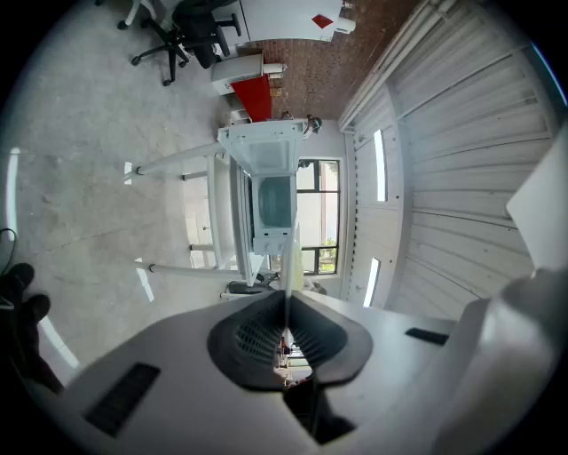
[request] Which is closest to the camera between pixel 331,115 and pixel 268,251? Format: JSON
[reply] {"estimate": "pixel 268,251"}
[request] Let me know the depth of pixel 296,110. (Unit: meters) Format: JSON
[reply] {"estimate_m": 2.59}
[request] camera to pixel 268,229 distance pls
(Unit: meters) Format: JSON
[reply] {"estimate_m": 0.67}
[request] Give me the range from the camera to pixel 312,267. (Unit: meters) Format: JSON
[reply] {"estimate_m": 3.78}
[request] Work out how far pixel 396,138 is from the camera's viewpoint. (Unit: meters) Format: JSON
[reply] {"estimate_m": 1.37}
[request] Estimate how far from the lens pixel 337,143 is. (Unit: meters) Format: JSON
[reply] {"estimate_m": 3.04}
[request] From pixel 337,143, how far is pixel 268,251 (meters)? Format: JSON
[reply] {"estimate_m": 3.60}
